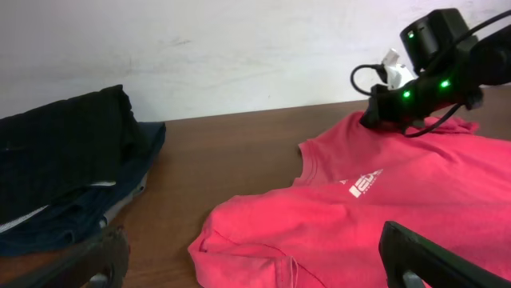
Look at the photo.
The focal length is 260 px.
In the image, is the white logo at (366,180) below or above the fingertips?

above

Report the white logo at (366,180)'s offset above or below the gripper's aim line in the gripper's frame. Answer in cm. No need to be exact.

down by 14 cm

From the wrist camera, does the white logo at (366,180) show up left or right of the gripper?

right

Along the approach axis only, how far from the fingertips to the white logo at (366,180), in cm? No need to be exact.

25 cm

